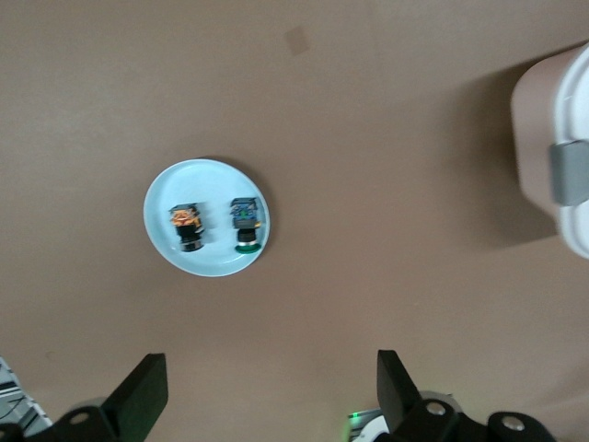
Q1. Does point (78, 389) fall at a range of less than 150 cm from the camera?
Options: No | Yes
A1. Yes

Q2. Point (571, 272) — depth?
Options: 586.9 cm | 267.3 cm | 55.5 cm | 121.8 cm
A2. 55.5 cm

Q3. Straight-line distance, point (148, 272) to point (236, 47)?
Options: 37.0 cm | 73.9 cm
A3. 37.0 cm

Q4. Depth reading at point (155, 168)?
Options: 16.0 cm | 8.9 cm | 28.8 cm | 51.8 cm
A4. 51.8 cm

